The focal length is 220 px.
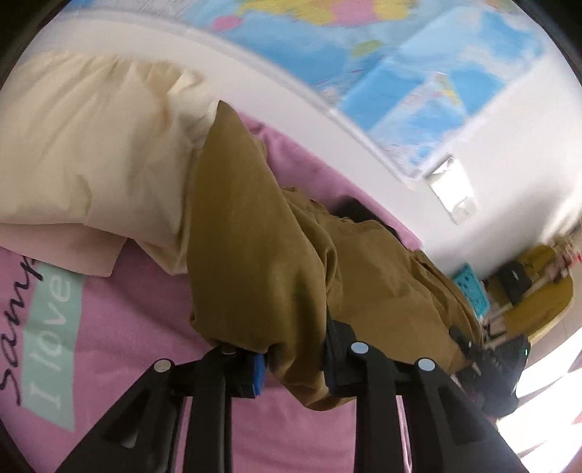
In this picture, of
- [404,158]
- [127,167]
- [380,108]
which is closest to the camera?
[127,167]

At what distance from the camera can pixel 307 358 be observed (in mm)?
87

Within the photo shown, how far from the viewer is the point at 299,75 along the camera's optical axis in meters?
0.242

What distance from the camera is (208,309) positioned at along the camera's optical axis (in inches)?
3.31

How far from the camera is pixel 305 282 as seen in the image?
87 mm

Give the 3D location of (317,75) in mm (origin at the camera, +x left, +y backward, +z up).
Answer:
(-38, -243, 249)

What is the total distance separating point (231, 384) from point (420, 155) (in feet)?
1.517

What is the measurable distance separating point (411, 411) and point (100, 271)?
0.206 metres

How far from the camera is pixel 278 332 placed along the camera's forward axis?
80 mm

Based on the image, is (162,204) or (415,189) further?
(415,189)

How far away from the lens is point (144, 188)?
121mm

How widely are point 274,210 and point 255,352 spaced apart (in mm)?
57

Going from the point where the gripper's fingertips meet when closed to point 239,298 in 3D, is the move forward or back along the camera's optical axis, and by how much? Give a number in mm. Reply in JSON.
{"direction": "back", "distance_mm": 49}

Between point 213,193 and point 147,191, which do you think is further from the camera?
point 147,191

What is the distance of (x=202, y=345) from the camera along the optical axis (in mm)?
163

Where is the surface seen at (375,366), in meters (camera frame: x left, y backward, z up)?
(-0.028, -0.065, -0.038)

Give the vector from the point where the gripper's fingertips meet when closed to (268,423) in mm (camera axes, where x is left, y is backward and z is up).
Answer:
(19, -24, -116)

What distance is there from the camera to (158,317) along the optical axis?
0.151m

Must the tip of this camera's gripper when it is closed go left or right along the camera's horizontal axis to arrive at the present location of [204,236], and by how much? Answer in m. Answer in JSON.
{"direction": "left", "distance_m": 0.035}

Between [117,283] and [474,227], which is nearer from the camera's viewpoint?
[117,283]

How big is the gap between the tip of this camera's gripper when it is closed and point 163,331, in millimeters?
105

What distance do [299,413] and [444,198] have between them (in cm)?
54.1

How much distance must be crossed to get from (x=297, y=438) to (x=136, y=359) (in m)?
0.158

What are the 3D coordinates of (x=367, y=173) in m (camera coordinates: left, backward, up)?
(-0.147, -0.393, 0.150)

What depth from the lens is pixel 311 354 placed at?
0.284 feet

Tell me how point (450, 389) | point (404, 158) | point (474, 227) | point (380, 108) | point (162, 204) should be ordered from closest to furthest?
1. point (450, 389)
2. point (162, 204)
3. point (380, 108)
4. point (404, 158)
5. point (474, 227)

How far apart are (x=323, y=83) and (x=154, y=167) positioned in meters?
0.263
